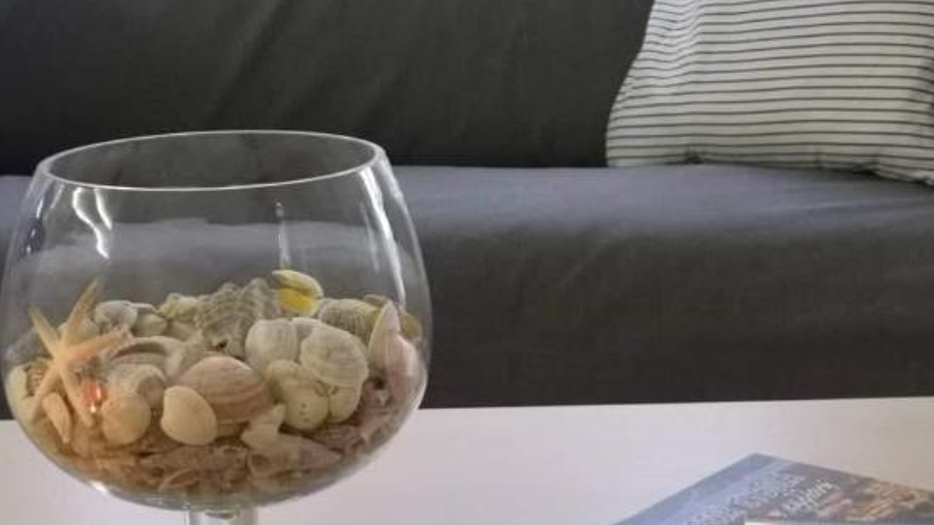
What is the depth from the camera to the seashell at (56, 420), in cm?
81.6
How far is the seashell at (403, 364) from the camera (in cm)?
85.1
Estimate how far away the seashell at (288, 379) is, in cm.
80.2
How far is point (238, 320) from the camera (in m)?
0.807
